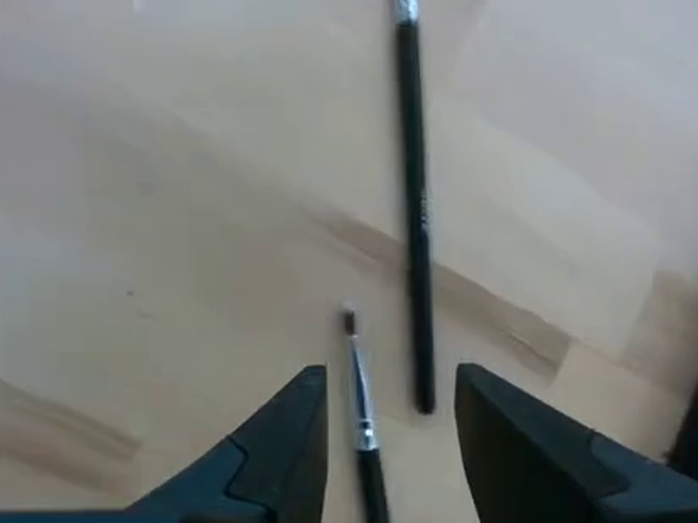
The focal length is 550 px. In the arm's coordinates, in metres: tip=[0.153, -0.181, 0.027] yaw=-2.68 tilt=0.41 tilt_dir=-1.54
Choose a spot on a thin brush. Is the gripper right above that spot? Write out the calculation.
Thin brush: at (361, 420)
Spot straight below the gripper: (361, 368)
Offset right in the picture ≈ 0.000 m
Offset up in the picture ≈ -0.015 m
Picture right, in the arm's axes = (cos(yaw), sin(yaw)) = (cos(-2.68), sin(-2.68)) = (-0.895, -0.445)
Picture up, in the arm's axes = (-sin(yaw), cos(yaw)) = (0.445, -0.895)
Move = offset right × picture right + offset up × picture up = 0.000 × (-0.895, -0.445) + (-0.015) × (0.445, -0.895) = (-0.007, 0.013) m
New position = tip + move = (0.153, -0.181) + (-0.007, 0.013) = (0.146, -0.168) m
Distance to move = √((-0.007)² + 0.013²) = 0.015 m
Lined up (within 0.02 m)? 0.015 < 0.02, so yes
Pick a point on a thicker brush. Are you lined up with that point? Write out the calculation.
Thicker brush: at (413, 220)
Spot straight below the gripper: (361, 368)
Offset right in the picture ≈ 0.014 m
Offset up in the picture ≈ 0.040 m
Picture right, in the arm's axes = (cos(yaw), sin(yaw)) = (cos(-2.68), sin(-2.68)) = (-0.895, -0.445)
Picture up, in the arm's axes = (-sin(yaw), cos(yaw)) = (0.445, -0.895)
Move = offset right × picture right + offset up × picture up = 0.014 × (-0.895, -0.445) + 0.040 × (0.445, -0.895) = (0.005, -0.042) m
New position = tip + move = (0.153, -0.181) + (0.005, -0.042) = (0.158, -0.223) m
Distance to move = √(0.005² + (-0.042)²) = 0.042 m
Lined up (within 0.02 m)? 0.042 ≥ 0.02, so no
